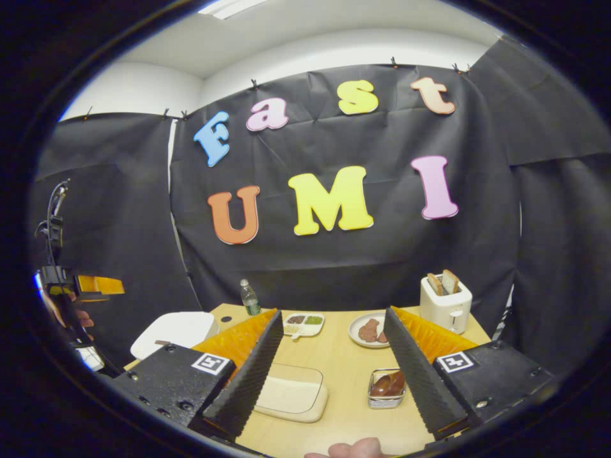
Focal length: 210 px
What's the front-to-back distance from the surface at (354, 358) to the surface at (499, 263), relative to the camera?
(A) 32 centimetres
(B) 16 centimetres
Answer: (B)
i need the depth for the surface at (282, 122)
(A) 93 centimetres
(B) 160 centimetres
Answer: (A)
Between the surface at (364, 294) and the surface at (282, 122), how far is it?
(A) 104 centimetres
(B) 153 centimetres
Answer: (A)
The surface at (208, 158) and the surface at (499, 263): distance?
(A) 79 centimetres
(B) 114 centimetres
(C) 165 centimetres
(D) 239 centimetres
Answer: (C)
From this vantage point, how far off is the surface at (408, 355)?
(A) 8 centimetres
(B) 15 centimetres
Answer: (A)
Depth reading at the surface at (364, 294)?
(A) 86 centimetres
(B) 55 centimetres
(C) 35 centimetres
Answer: (A)
